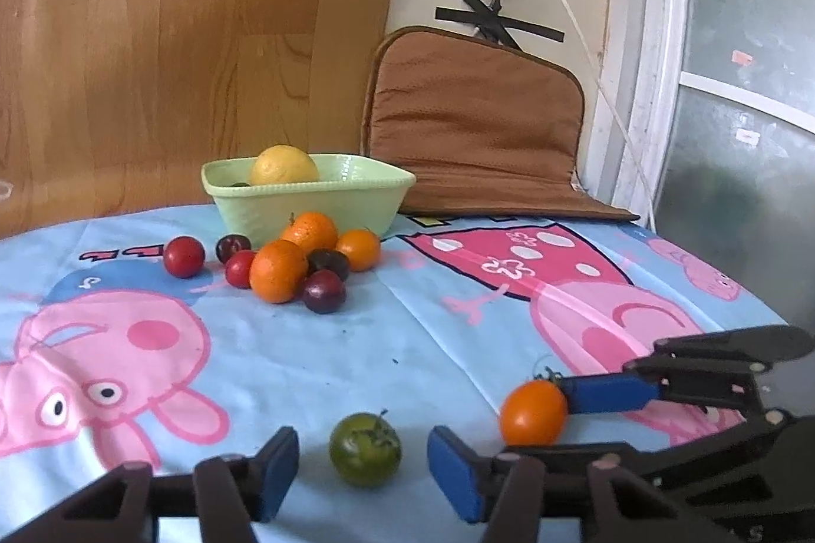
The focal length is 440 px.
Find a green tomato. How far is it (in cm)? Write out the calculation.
Position in the image: (365, 450)
Edge pixels: (365, 412), (365, 488)
Apparent size = 488 - 412 = 76 px
True size ≈ 2.7 cm
Distance = focal length · true size / apparent size = 440 · 2.7 / 76 = 15.6 cm
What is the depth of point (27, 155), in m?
0.38
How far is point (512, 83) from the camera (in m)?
0.53
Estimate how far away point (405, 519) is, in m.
0.15
